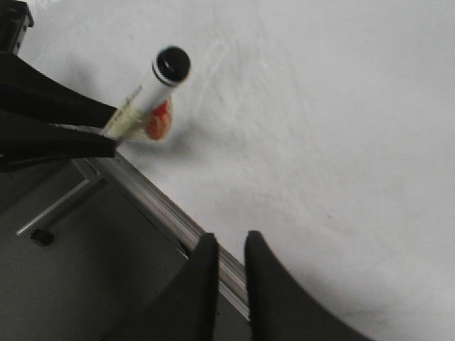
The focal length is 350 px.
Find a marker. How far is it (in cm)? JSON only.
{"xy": [171, 65], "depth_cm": 14.8}
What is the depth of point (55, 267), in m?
1.249
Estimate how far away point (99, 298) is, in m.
1.174
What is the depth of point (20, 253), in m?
1.286
